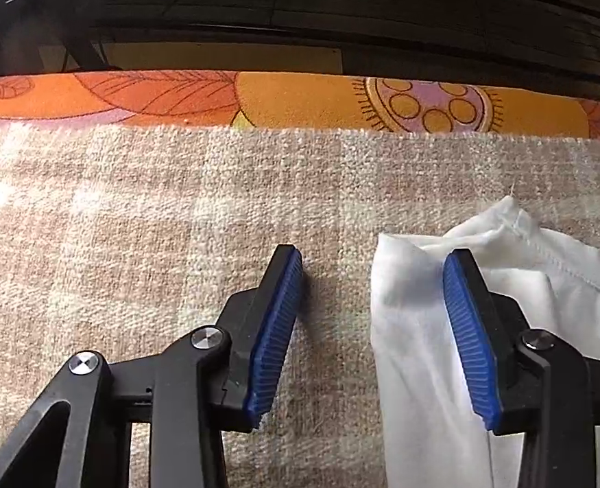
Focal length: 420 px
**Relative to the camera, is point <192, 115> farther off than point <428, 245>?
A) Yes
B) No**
A

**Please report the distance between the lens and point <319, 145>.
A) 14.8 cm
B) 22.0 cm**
A

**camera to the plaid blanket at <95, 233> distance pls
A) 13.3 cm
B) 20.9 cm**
A

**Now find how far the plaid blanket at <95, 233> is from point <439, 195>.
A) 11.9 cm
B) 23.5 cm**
A

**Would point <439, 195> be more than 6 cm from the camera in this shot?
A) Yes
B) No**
A

